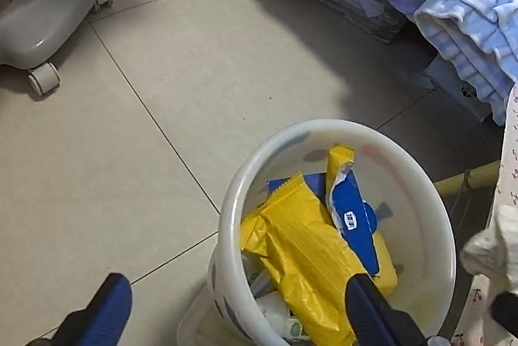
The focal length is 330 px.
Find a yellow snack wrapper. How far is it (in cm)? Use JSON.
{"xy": [304, 253], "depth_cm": 21.9}
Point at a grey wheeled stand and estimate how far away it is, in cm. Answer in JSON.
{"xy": [17, 20], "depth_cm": 49.8}
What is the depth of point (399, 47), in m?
0.840
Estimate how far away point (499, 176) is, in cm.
26.1
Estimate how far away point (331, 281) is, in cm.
20.9
